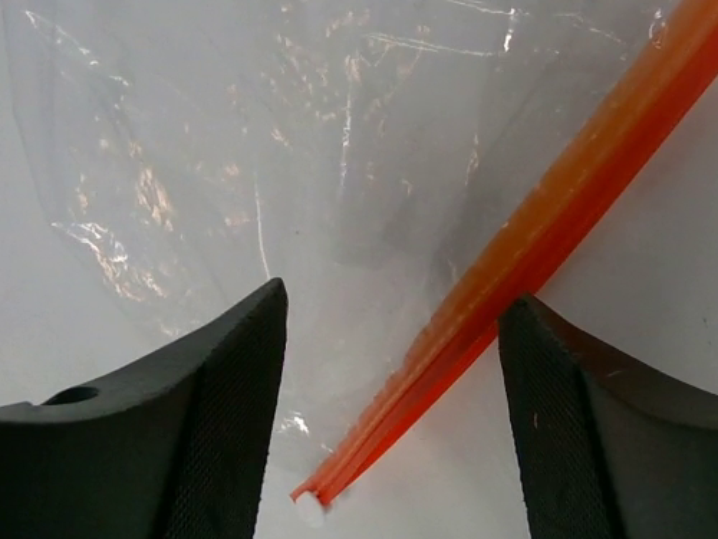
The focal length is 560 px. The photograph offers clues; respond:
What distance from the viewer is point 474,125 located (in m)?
0.185

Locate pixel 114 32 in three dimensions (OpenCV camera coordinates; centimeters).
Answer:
(-13.9, -13.5, 31.9)

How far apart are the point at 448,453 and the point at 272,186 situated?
0.439 ft

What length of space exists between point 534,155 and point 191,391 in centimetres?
12.5

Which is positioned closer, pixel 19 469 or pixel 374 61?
pixel 19 469

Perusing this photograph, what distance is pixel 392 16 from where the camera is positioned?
0.197 metres

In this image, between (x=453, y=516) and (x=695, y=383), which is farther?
(x=453, y=516)

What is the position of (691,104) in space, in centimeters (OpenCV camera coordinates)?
(9.0, -4.5, 14.5)

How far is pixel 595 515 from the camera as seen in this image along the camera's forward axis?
3.82 inches

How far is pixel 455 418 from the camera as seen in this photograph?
0.205m

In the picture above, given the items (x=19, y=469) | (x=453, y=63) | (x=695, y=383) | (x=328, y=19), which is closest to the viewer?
(x=19, y=469)

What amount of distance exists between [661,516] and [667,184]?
10.7cm

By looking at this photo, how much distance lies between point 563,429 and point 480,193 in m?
0.092

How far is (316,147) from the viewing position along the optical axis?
9.04 inches

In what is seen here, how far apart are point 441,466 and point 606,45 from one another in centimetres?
15.4

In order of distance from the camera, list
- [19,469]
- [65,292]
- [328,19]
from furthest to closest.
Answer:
[65,292] > [328,19] > [19,469]

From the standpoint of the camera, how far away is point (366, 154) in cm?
21.5

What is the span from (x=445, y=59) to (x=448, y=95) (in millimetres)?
12

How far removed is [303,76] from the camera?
22.8 cm

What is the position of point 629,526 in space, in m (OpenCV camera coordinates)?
(0.041, 0.039, 0.083)

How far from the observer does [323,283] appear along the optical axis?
239 millimetres

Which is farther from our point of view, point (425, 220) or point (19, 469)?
point (425, 220)

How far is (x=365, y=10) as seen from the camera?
8.04 inches
